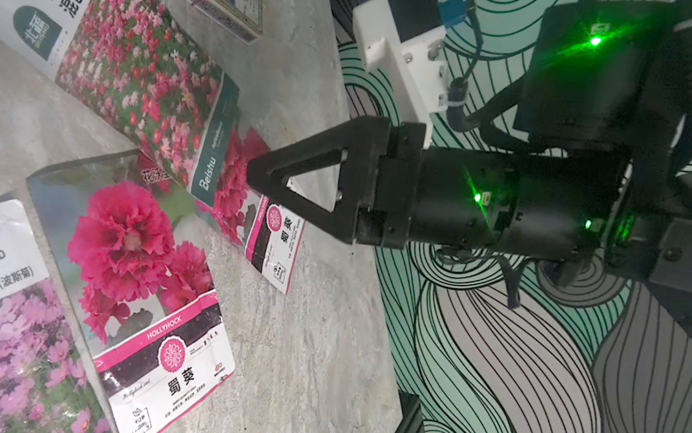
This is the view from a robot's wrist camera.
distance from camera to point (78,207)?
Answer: 23.6 cm
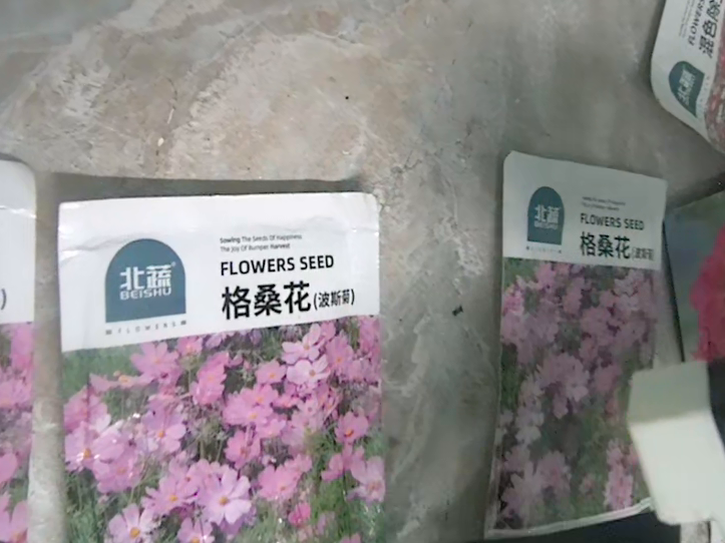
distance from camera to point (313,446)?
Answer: 24.5 cm
